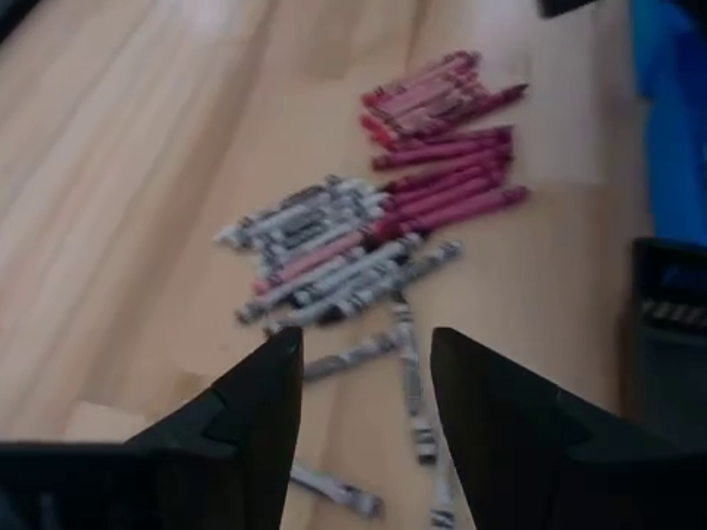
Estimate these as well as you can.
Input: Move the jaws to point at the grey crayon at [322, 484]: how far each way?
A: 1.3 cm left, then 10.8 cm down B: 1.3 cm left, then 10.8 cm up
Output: A
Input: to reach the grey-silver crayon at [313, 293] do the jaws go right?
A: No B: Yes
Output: A
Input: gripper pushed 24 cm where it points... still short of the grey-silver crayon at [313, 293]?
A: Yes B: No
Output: B
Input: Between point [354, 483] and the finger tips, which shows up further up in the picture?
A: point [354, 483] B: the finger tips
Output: B
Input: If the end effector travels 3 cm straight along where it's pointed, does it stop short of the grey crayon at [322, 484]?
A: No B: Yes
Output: B
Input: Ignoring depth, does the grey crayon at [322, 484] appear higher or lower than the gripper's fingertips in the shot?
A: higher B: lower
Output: B
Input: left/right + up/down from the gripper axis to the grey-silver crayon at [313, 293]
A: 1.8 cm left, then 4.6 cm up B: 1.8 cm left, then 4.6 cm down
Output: B
